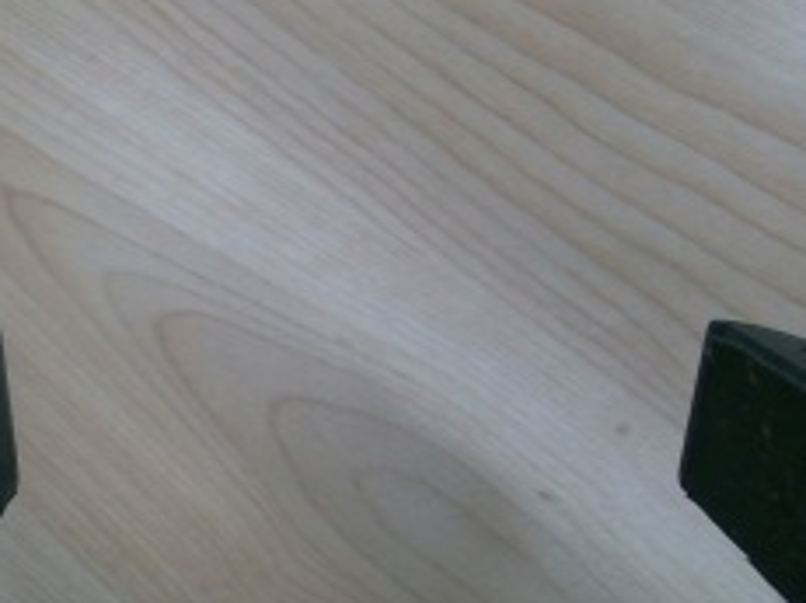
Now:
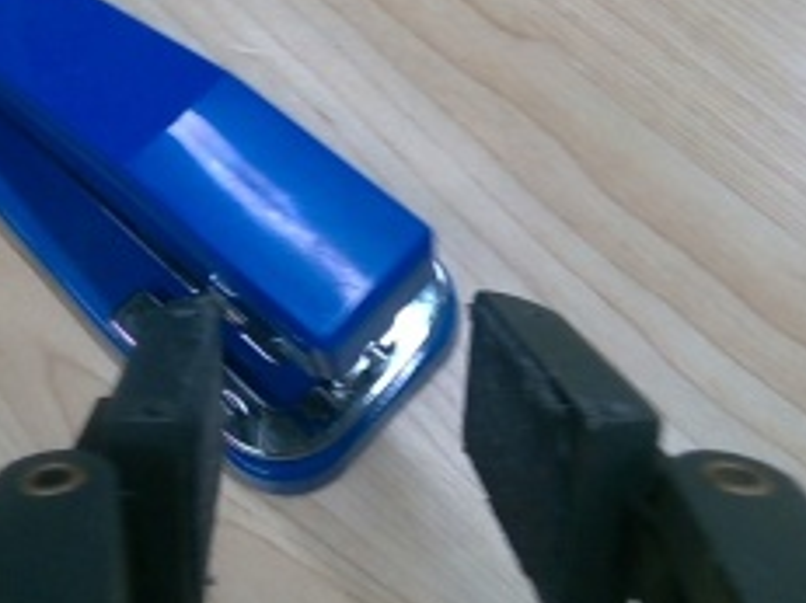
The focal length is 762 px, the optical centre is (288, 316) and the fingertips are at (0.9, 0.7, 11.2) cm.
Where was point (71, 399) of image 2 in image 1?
[36, 230]
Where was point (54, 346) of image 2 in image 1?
[10, 183]
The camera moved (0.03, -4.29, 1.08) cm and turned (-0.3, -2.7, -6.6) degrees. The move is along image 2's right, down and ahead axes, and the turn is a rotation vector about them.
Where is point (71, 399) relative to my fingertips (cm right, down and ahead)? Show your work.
Same point in image 1: (36, 230)
Lens distortion: small
With the camera's turn undone = (36, 230) rotated by (0.3, 2.7, 6.6) degrees = (87, 201)
Parallax in y = 201 − 399 = -198 px
Pixels from centre = 201 − 316 = -115 px
Depth = (focal length × move down − pixels from centre × move ahead) ÷ parallax = (762 × (-4.29) − (-115) × 1.08) ÷ (-198) = (-3268.98 − (-124.2)) ÷ (-198) = -3144.78 ÷ (-198) = 15.9 cm
Right of the camera = (x − centre x) × depth ÷ focal length = (71 − 288) × 15.9 ÷ 762 = -4.5 cm
Down from the camera = (y − centre y) × depth ÷ focal length = (399 − 316) × 15.9 ÷ 762 = 1.7 cm
From the fingertips = (right, down, depth) − fingertips = (-4.5, 1.7, 15.9) − (0.9, 0.7, 11.2) = (-5.4, 1.0, 4.7) cm
Between the fingers? no
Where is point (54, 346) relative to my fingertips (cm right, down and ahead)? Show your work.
Same point in image 1: (10, 183)
Lens distortion: small
With the camera's turn undone = (10, 183) rotated by (0.3, 2.7, 6.6) degrees = (67, 152)
Parallax in y = 152 − 346 = -194 px
Pixels from centre = 152 − 316 = -164 px
Depth = (focal length × move down − pixels from centre × move ahead) ÷ parallax = (762 × (-4.29) − (-164) × 1.08) ÷ (-194) = (-3268.98 − (-177.12)) ÷ (-194) = -3091.86 ÷ (-194) = 15.9 cm
Right of the camera = (x − centre x) × depth ÷ focal length = (54 − 288) × 15.9 ÷ 762 = -4.9 cm
Down from the camera = (y − centre y) × depth ÷ focal length = (346 − 316) × 15.9 ÷ 762 = 0.6 cm
From the fingertips = (right, down, depth) − fingertips = (-4.9, 0.6, 15.9) − (0.9, 0.7, 11.2) = (-5.8, -0.1, 4.7) cm
Between the fingers? no
